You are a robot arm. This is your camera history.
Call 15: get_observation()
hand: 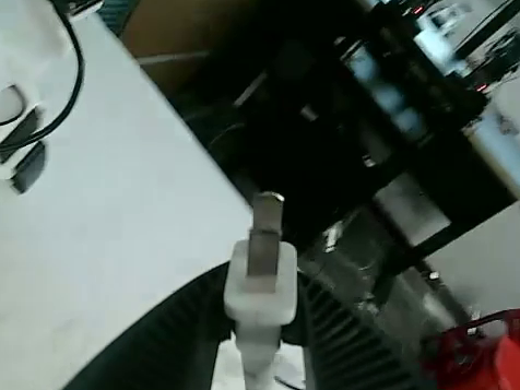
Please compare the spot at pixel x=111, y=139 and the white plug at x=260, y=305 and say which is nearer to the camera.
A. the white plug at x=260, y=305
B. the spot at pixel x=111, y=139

A.

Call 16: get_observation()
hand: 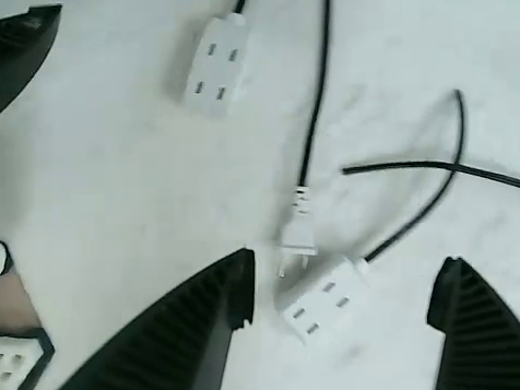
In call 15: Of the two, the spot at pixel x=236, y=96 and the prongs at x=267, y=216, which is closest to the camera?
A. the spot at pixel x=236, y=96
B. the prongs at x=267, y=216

B.

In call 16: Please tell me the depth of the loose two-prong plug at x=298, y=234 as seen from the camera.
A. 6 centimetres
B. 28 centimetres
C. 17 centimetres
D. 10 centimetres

B.

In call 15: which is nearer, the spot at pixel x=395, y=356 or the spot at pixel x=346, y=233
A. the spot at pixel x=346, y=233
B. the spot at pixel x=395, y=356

B.

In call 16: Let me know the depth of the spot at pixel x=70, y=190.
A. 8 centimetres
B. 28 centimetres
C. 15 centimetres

B.

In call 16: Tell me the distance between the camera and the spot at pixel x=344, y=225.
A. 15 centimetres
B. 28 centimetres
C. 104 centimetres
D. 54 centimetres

B.

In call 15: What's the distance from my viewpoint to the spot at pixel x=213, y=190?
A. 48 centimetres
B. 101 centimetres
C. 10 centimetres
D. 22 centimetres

A.

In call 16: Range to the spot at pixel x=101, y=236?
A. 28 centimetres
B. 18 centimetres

A.

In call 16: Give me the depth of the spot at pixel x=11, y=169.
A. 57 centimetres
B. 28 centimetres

B.

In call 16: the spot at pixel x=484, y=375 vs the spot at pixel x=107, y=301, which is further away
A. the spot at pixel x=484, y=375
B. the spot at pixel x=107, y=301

B.

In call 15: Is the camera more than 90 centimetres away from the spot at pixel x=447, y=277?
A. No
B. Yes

B.

